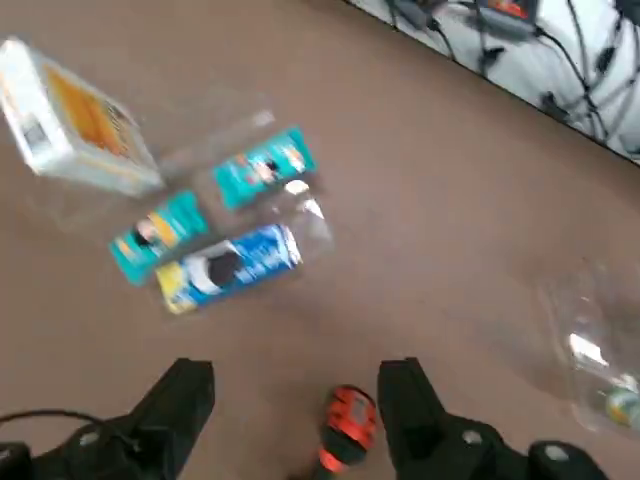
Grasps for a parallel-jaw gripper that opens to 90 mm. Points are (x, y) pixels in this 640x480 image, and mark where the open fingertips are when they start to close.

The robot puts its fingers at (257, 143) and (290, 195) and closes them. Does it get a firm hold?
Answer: Yes

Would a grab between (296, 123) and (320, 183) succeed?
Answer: No

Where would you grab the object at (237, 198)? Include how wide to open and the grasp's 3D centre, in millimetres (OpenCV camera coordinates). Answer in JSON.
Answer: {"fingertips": [[264, 141], [271, 200]], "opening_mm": 76, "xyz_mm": [-71, -95, 500]}

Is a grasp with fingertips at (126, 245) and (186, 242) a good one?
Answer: No

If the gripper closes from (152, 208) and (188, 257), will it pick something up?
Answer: Yes

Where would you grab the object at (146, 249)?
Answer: [[144, 209], [178, 268]]

